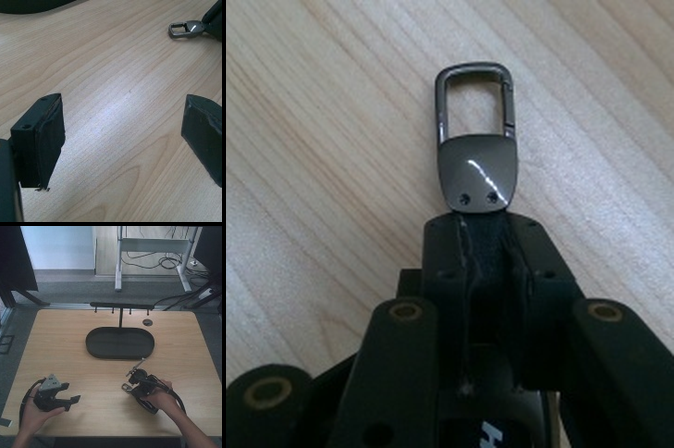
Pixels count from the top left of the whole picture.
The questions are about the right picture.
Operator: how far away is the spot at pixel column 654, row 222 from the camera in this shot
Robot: 117 millimetres
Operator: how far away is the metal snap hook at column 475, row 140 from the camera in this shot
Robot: 89 millimetres
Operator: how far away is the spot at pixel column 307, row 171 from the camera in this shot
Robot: 118 millimetres
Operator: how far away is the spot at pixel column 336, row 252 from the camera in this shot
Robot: 117 millimetres
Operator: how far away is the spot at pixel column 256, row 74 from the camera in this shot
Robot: 119 millimetres
